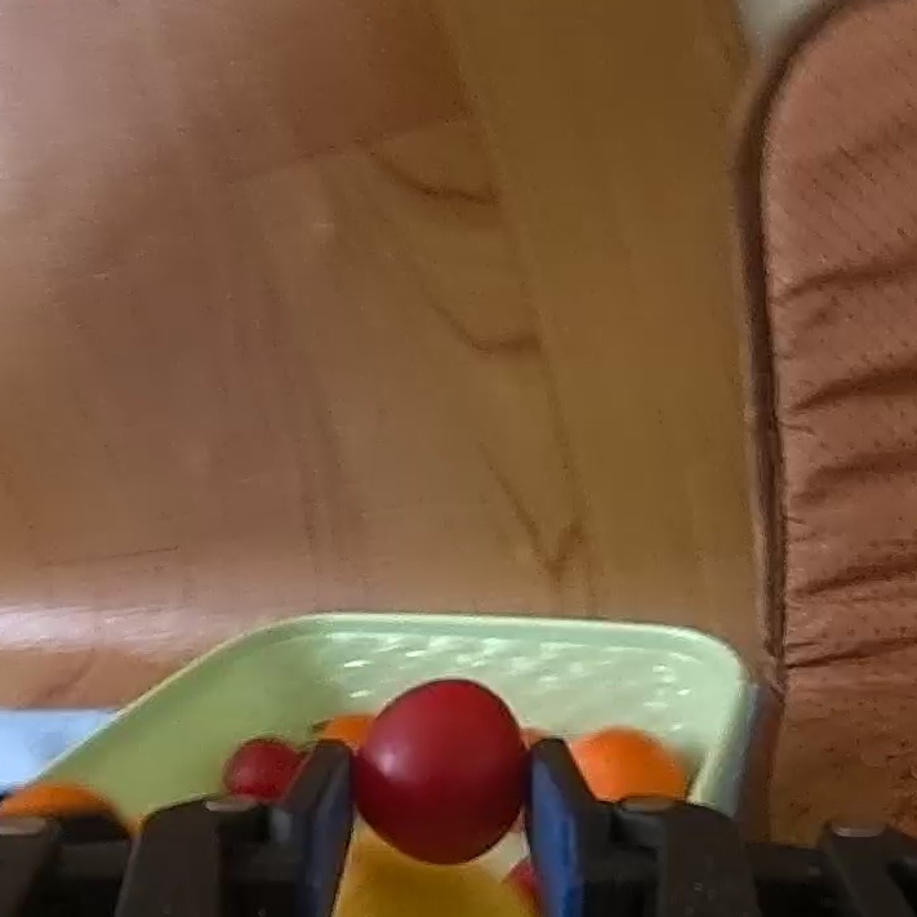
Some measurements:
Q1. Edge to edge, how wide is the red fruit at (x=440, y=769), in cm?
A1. 2.6cm

